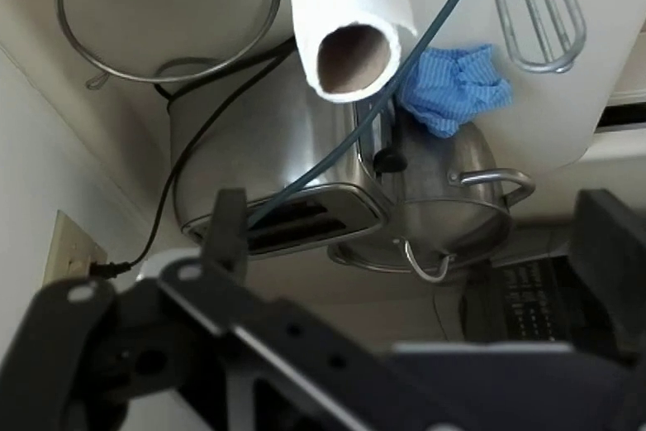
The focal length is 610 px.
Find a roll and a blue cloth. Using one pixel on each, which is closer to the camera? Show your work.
Roll: pixel (353, 16), depth ≈ 26.0 cm
Blue cloth: pixel (456, 88), depth ≈ 69.2 cm
Depths: 26.0 < 69.2
Closer to the camera: roll
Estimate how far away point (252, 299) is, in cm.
10.1
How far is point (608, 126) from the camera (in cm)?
95.8
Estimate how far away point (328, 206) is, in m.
0.627
